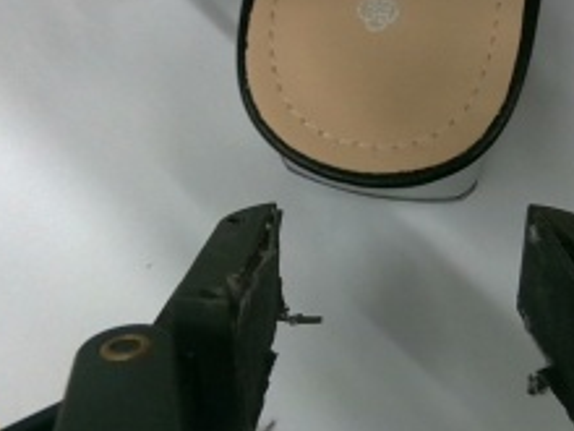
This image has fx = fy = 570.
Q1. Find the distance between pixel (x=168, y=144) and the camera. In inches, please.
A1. Looks like 6.3 inches.

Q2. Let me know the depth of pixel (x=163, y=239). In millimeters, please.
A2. Depth: 160 millimeters.

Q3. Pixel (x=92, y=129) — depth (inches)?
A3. 6.5 inches or so.

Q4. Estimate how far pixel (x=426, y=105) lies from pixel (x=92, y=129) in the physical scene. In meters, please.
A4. About 0.096 meters apart.

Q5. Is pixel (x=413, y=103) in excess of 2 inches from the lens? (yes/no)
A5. Yes

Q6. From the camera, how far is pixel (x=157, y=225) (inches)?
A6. It's about 6.3 inches away.

